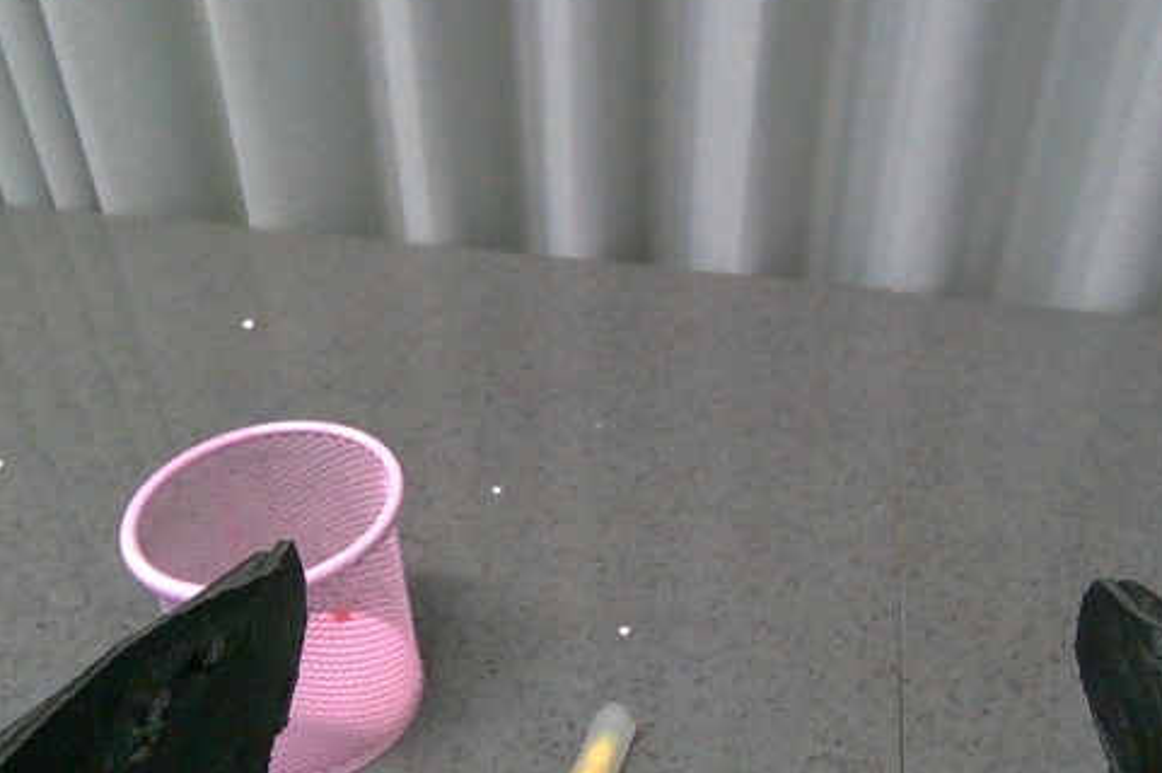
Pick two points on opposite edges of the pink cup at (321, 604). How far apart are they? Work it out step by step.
Real size ≈ 12.4 cm
Opposite edges: (215, 441), (403, 730)
Size in the image = √((403 − 215)² + (730 − 441)²) = 345 px
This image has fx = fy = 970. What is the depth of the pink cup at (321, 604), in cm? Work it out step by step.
Distance = focal length × real size / size in the image = 970 × 12.4 / 345 = 34.9 cm
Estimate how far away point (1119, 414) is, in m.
0.530
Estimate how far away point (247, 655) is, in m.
0.086
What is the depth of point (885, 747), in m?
0.345
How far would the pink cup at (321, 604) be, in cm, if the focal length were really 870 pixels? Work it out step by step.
Distance = focal length × real size / size in the image = 870 × 12.4 / 345 = 31.3 cm
